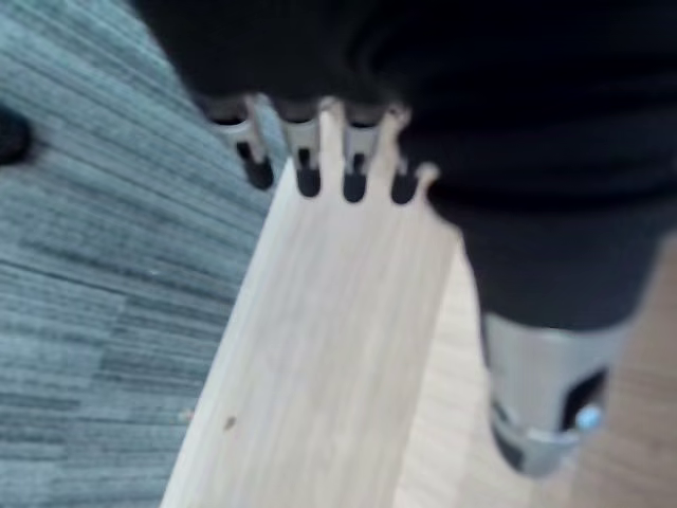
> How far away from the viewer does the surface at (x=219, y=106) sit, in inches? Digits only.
3.7
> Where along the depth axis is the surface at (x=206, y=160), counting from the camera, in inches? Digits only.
16.1
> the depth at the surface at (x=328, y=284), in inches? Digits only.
17.9
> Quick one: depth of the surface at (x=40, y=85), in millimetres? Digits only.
308
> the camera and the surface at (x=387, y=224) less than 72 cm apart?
yes
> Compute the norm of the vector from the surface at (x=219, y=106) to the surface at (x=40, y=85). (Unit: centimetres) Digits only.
36.1
